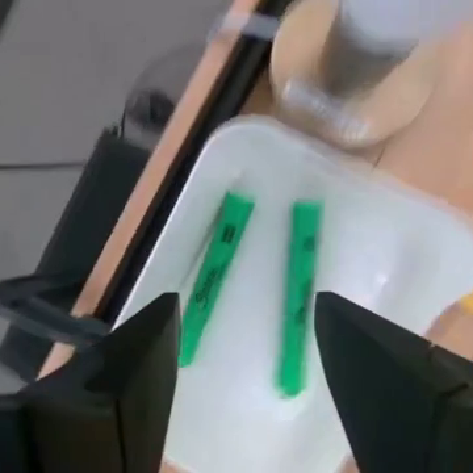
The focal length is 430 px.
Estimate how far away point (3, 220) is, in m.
1.141
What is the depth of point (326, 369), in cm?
10.0
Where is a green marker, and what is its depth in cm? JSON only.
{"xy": [237, 209], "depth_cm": 25.8}
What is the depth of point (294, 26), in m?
0.243
